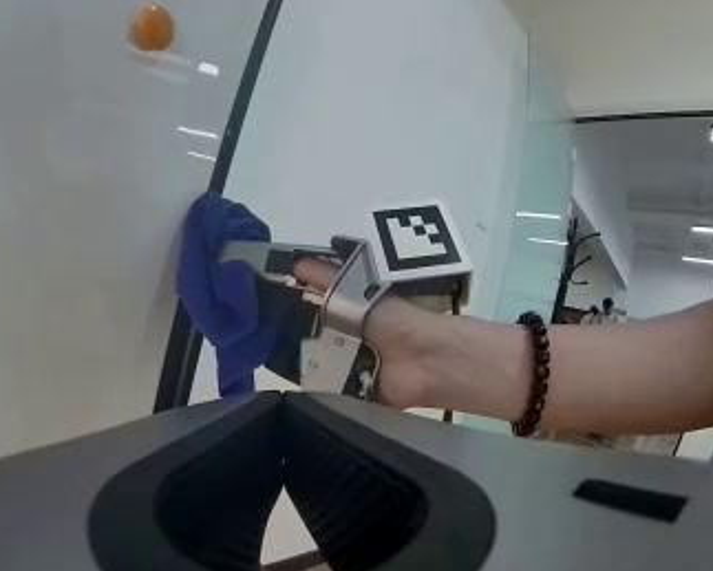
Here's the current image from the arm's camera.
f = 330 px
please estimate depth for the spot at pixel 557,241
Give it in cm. The depth is 195.4 centimeters.
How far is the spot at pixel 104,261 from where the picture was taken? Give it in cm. The spot at pixel 104,261 sits about 19.3 centimeters away.
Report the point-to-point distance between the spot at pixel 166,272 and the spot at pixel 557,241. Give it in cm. Somewhere around 221.7 centimeters.
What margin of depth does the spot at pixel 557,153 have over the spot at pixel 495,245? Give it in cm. 33.1 centimeters, approximately.
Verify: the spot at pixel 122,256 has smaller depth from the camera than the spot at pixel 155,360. Yes
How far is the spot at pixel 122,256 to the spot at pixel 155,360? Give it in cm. Around 11.0 centimeters, point to point.
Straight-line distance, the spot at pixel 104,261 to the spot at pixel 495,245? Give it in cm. Around 148.0 centimeters, point to point.
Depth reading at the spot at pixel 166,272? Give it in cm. Roughly 25.3 centimeters from the viewpoint.
